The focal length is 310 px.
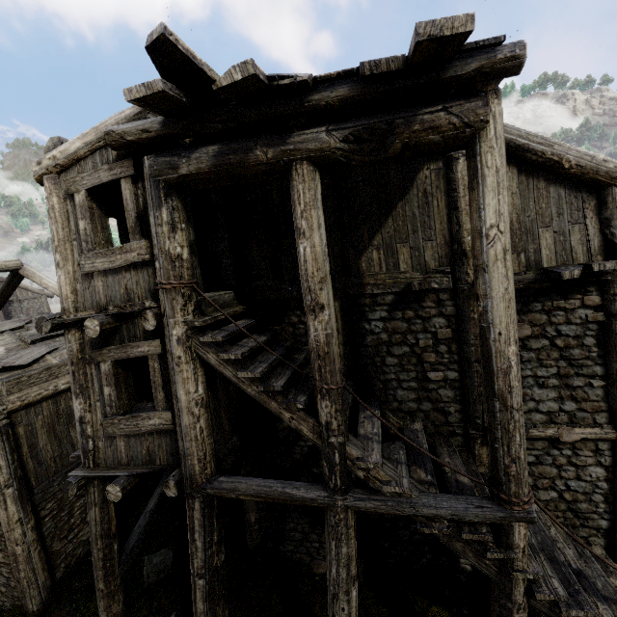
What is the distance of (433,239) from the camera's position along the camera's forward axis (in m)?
5.88

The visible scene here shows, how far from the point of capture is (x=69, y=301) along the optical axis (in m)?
5.33

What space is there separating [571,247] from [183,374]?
693 centimetres

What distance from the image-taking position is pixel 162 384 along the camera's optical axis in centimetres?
515

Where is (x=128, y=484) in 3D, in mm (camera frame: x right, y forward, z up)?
(-3023, 5188, -2958)

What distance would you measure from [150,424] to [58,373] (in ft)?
18.6

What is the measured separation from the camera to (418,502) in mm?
4266

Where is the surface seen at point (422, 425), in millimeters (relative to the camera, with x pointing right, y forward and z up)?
(2309, 6234, -2367)

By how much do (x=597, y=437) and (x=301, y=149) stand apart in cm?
707

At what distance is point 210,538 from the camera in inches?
201

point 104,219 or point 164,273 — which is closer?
point 164,273

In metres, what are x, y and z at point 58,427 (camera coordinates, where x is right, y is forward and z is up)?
(-6.99, 8.62, -3.33)

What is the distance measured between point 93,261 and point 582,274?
27.3 feet

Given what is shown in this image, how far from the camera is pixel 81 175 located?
195 inches

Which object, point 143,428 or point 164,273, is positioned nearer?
point 164,273

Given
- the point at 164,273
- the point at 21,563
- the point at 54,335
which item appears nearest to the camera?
the point at 164,273

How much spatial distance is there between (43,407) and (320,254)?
9065mm

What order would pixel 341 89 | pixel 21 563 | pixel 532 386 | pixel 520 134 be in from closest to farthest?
pixel 341 89 → pixel 520 134 → pixel 532 386 → pixel 21 563

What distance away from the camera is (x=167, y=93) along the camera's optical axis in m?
3.38

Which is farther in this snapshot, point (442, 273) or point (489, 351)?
point (442, 273)

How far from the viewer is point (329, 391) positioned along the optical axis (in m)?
4.32

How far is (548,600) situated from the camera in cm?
409

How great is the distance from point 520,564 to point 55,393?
10.8 meters
